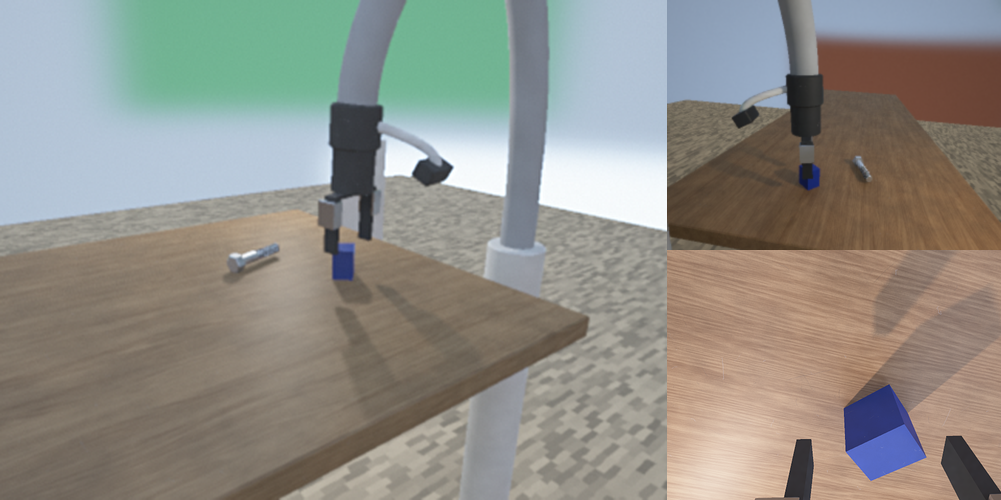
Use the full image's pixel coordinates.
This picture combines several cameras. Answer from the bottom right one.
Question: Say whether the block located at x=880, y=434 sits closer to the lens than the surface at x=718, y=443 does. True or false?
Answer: True.

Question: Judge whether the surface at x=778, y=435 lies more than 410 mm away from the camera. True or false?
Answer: False.

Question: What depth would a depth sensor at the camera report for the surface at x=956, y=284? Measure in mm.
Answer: 142

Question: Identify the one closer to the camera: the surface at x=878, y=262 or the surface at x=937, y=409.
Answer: surface at x=878, y=262

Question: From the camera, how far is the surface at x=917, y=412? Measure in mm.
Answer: 184

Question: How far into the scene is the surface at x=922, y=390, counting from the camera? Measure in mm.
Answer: 175

